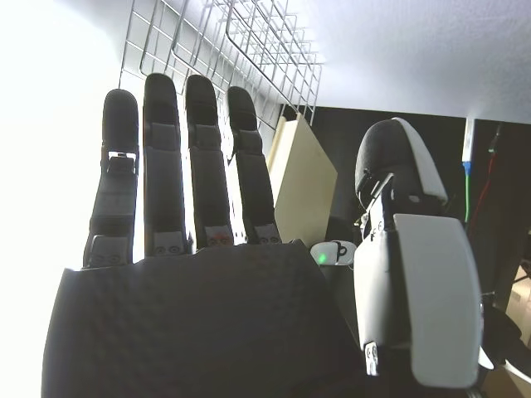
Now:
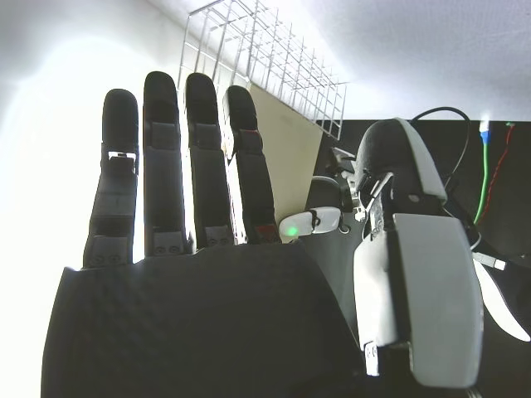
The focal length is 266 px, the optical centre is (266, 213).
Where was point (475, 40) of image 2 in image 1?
[461, 24]
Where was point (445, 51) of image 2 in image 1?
[427, 35]
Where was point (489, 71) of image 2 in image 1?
[469, 62]
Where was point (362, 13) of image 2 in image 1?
out of view
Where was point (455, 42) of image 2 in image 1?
[440, 25]
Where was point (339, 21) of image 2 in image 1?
out of view
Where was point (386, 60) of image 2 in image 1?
[365, 40]
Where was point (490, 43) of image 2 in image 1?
[475, 29]
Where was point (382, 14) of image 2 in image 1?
out of view
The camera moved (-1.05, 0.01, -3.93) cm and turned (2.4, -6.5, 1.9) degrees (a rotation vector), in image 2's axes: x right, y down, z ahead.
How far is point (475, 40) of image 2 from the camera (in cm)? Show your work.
Match in image 1: (461, 24)
Lens distortion: too large to triangulate
Depth by eye ≈ 30.7 cm
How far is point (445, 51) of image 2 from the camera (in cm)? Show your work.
Match in image 1: (427, 35)
Lens distortion: too large to triangulate
Depth by eye ≈ 34.4 cm
